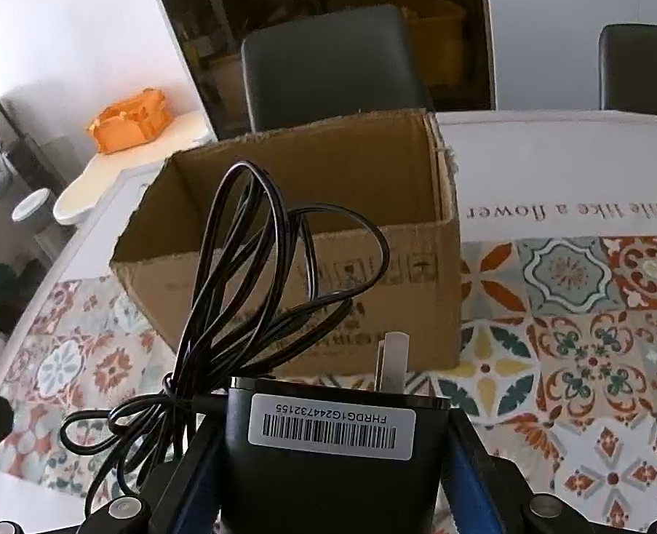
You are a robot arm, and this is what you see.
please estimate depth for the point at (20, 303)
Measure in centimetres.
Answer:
roughly 58.6 cm
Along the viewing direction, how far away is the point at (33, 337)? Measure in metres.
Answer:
roughly 0.497 m
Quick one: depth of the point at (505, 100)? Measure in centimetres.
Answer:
roughly 101.9 cm
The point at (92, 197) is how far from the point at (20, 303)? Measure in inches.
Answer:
roughly 34.0 in
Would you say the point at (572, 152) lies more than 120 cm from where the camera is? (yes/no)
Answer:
no
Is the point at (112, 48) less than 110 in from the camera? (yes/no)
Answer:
yes
